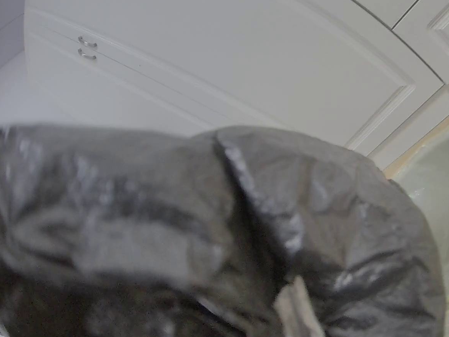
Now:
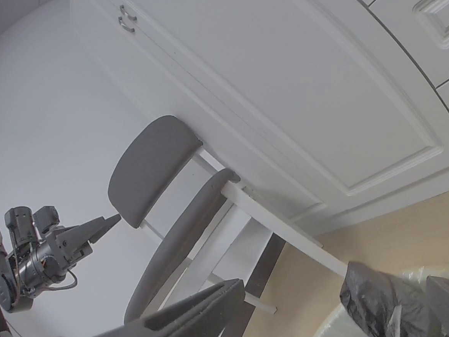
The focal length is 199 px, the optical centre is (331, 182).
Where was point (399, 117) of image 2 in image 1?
[367, 65]
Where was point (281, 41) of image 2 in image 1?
[243, 23]
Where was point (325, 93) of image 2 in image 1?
[293, 61]
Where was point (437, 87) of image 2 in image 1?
[393, 28]
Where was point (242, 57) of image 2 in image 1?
[207, 48]
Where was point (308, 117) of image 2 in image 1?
[282, 89]
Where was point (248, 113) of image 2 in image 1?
[222, 104]
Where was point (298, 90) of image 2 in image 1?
[267, 65]
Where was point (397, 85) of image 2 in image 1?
[357, 35]
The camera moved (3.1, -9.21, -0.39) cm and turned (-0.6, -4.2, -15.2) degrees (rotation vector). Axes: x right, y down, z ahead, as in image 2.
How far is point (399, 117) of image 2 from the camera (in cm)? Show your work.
Match in image 1: (367, 65)
Lens distortion: too large to triangulate
Depth by eye ~ 38.1 cm
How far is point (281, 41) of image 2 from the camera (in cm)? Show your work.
Match in image 1: (243, 23)
Lens distortion: too large to triangulate
Depth by eye ~ 33.2 cm
